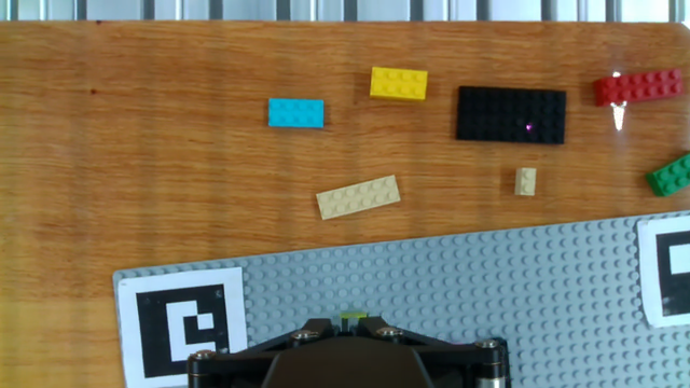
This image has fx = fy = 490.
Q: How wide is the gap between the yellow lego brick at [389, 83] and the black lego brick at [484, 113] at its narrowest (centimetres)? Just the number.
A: 2.1
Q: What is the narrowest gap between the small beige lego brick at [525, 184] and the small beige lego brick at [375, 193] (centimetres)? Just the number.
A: 6.8
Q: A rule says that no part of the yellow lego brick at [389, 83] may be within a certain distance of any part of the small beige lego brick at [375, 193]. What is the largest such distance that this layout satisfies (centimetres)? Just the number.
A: 4.4
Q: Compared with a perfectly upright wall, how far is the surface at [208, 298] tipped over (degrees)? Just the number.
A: 89
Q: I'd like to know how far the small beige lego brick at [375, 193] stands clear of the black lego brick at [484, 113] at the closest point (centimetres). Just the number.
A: 4.4
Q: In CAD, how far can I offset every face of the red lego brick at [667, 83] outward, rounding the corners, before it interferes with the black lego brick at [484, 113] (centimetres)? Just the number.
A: 1.6
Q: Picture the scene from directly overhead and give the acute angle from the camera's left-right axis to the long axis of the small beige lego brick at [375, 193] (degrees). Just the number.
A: 14
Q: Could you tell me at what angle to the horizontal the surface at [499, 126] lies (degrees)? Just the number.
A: 2
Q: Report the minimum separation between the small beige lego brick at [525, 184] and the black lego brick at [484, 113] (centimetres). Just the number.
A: 1.6
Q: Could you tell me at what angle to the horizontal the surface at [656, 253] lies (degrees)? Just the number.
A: 3
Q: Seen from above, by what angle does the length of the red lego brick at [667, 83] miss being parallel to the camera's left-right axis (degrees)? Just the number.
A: 7
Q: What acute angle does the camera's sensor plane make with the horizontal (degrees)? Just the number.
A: 1
